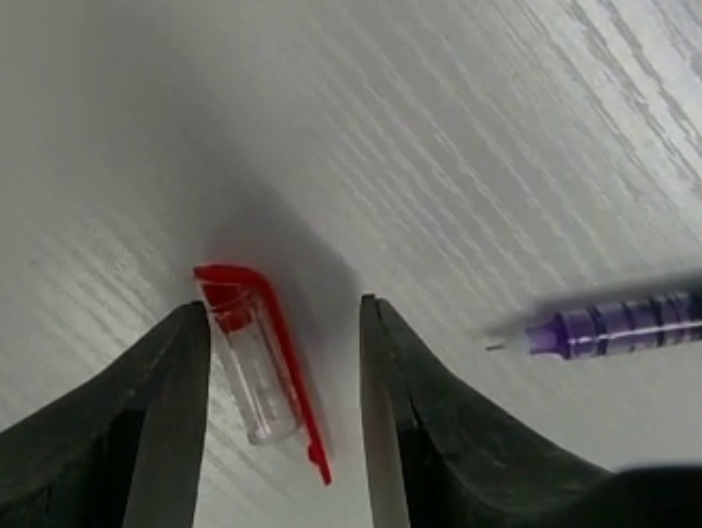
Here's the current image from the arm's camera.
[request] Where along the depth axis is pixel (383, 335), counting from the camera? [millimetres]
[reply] 122 mm.
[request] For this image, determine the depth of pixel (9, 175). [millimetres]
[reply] 145 mm.
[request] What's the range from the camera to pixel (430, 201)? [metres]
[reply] 0.152 m.
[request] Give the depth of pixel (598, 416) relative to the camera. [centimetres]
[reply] 17.1 cm.
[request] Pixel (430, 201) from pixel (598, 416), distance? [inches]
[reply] 2.2 in.
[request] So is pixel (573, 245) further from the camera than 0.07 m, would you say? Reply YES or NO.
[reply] YES.
